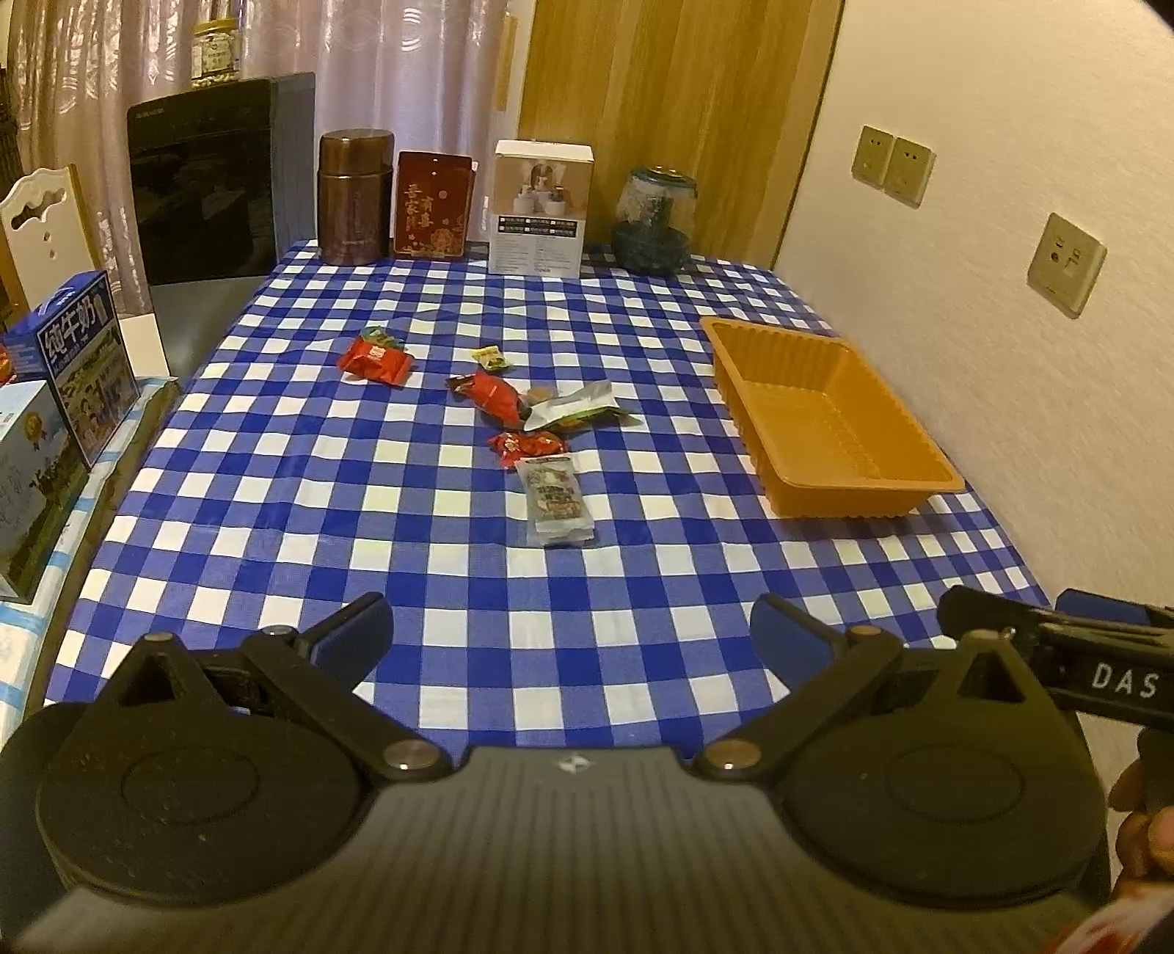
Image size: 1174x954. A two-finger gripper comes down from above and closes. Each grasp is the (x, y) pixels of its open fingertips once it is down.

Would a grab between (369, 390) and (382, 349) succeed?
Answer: Yes

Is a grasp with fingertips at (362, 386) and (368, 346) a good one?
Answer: Yes

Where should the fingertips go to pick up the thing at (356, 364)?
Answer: [[333, 374], [417, 359]]

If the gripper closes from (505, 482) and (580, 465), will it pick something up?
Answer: Yes

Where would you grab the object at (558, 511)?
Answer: [[481, 439], [575, 458]]

